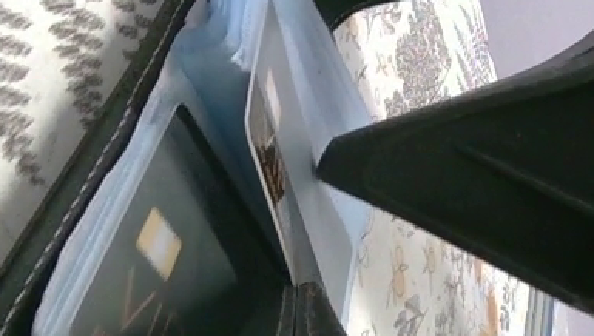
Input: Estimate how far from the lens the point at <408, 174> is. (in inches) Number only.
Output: 6.9
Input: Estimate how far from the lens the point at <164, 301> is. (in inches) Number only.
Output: 4.5
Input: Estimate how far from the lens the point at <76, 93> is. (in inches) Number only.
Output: 4.8
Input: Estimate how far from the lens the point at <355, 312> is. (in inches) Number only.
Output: 8.5
